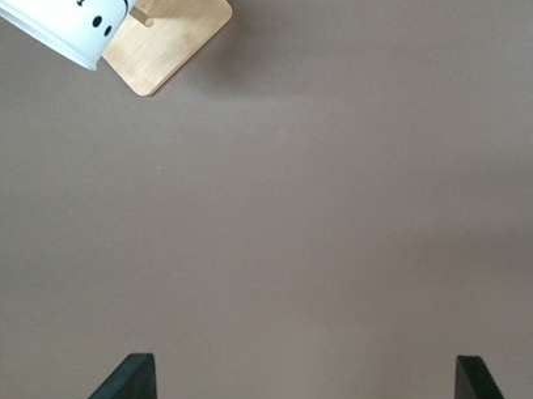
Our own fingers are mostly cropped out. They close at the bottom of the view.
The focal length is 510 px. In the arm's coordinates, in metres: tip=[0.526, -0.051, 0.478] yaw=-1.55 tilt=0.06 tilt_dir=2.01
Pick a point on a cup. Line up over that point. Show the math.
Cup: pixel (73, 8)
Where the gripper would land: (352, 196)
Error right in the picture ≈ -0.181 m
Error up in the picture ≈ 0.171 m
Picture right, in the arm's axes = (cos(yaw), sin(yaw)) = (cos(-1.55), sin(-1.55)) = (0.021, -1.000)
Picture up, in the arm's axes = (-sin(yaw), cos(yaw)) = (1.000, 0.021)
Move = error right × picture right + error up × picture up = -0.181 × (0.021, -1.000) + 0.171 × (1.000, 0.021) = (0.167, 0.185) m
Goal = tip + move = (0.526, -0.051) + (0.167, 0.185) = (0.693, 0.134) m
Distance to move = √(0.167² + 0.185²) = 0.249 m
Lined up before the move (within 0.02 m)? 0.249 ≥ 0.02, so no
